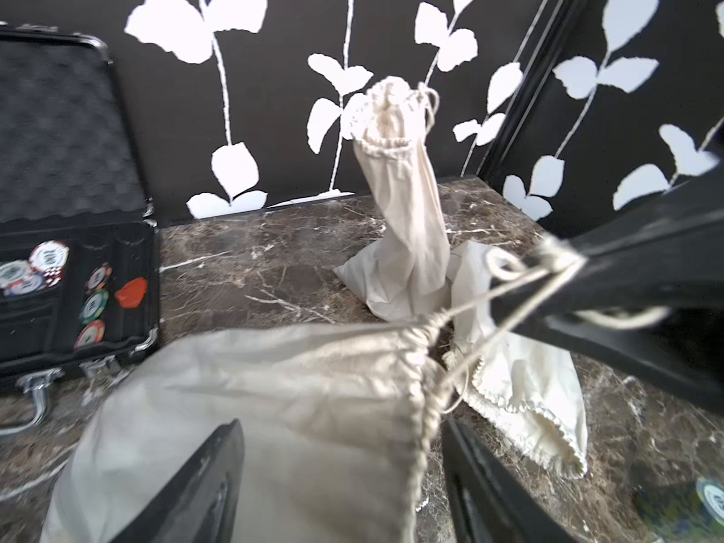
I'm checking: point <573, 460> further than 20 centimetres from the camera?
yes

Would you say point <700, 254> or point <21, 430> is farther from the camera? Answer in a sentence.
Point <21, 430> is further.

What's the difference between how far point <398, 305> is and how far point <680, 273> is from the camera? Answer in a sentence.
It's 31.5 centimetres deeper.

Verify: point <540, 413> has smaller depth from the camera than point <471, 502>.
no

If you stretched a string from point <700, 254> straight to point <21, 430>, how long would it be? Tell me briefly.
About 45.8 centimetres.

